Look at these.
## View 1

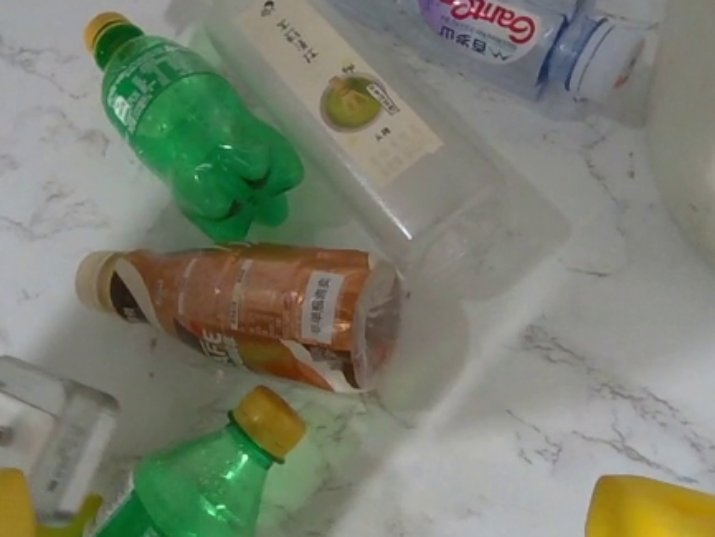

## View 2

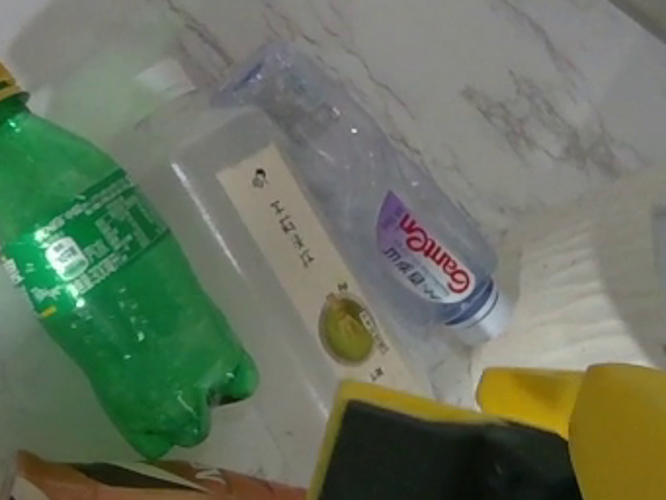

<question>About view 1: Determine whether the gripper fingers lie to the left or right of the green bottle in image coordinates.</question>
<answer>right</answer>
